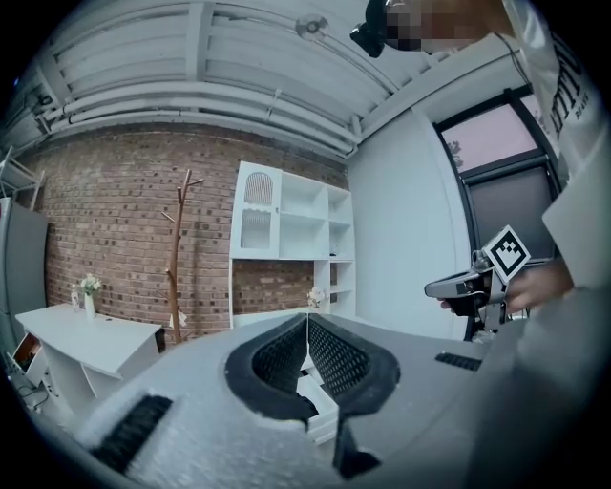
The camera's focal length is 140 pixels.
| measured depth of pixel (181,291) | 0.8 meters |
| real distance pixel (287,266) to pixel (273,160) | 1.1 meters |
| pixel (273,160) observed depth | 1.3 meters |
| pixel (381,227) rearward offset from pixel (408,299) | 0.3 meters |
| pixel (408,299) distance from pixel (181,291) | 1.8 meters |
